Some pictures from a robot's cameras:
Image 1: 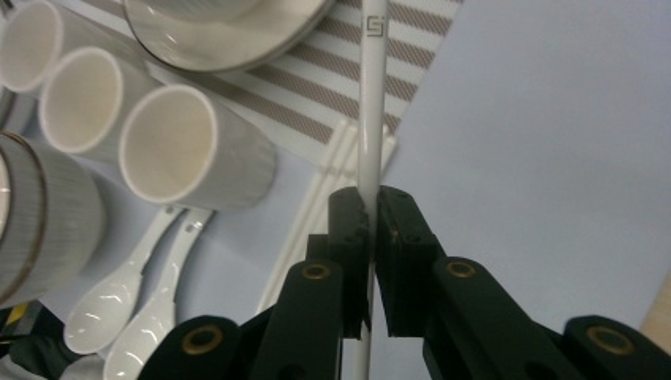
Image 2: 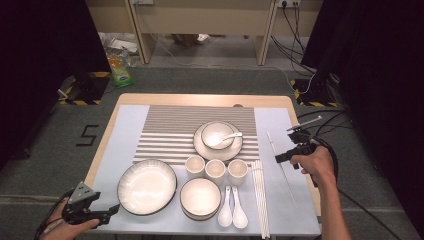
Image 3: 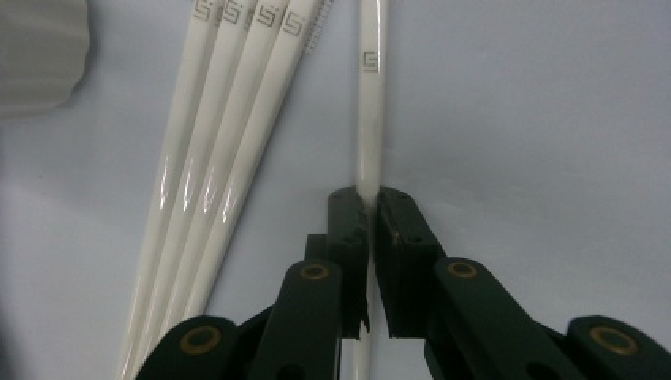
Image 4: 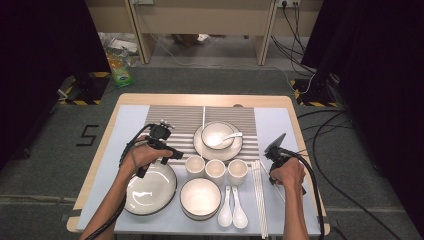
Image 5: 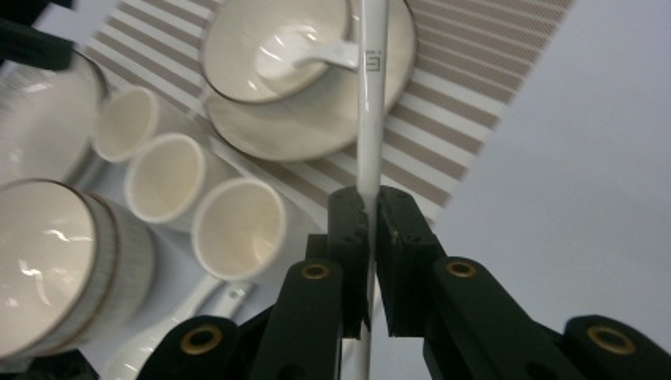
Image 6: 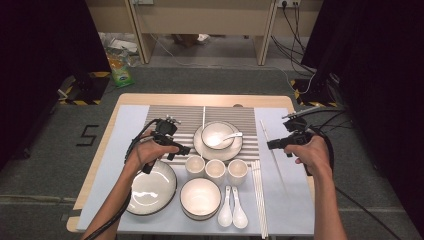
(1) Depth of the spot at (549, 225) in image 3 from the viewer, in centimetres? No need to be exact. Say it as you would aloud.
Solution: Ten centimetres
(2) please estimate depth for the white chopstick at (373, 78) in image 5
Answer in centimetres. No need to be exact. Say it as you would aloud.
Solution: Nine centimetres
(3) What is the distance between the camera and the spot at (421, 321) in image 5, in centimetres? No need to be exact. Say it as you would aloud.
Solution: Eight centimetres
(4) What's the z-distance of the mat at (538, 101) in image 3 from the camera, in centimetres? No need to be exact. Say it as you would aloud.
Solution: Nine centimetres
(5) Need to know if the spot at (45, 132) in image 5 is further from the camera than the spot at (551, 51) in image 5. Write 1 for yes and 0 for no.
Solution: 1
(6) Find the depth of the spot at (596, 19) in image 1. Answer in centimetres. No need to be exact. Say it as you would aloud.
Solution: Nineteen centimetres
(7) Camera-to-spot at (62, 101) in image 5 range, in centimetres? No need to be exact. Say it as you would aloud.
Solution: Thirty-seven centimetres
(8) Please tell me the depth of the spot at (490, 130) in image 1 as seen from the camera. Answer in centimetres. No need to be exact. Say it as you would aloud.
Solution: Twenty centimetres
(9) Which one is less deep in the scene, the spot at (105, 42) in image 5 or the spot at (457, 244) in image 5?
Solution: The spot at (457, 244) in image 5
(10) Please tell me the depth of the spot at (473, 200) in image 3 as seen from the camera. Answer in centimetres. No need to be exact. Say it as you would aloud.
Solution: Ten centimetres
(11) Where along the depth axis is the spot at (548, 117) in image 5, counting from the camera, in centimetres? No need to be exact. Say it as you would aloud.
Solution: Twenty-four centimetres
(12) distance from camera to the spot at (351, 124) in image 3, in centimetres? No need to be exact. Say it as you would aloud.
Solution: Ten centimetres
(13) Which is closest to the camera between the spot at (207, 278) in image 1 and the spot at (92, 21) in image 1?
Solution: The spot at (207, 278) in image 1
